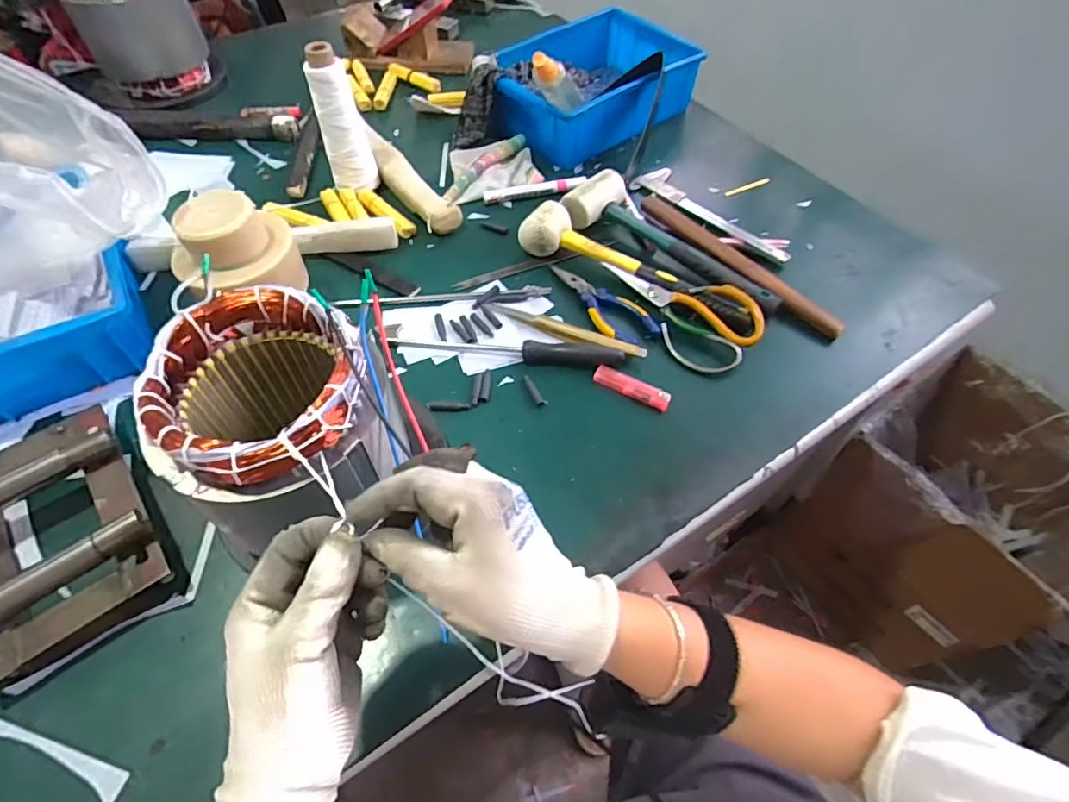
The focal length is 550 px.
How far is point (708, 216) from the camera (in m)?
0.704
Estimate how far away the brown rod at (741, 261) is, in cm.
64.8
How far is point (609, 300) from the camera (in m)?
0.606
